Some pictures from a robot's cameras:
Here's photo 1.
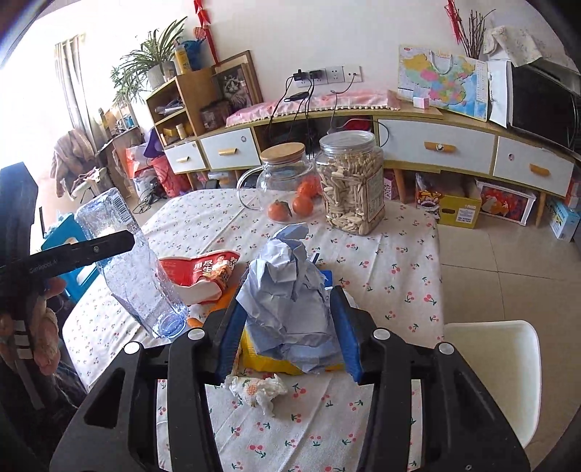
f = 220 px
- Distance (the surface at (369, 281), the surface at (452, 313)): 43.4 cm
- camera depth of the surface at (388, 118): 66.4 cm
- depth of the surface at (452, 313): 48.3 cm
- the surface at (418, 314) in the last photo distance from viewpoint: 23.0 cm
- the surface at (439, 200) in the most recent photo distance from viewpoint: 69.2 cm
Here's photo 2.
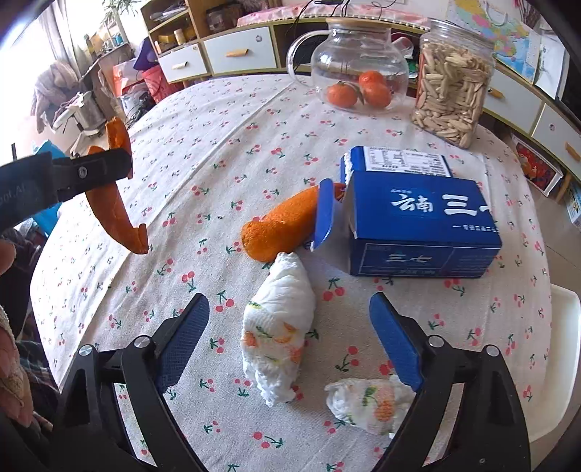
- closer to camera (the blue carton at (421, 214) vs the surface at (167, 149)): the blue carton at (421, 214)
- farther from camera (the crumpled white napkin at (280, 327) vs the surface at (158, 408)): the crumpled white napkin at (280, 327)
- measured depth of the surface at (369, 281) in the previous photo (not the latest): 28.1 cm
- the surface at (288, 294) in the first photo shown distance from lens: 9.8 cm
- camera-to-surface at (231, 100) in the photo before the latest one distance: 113.7 cm
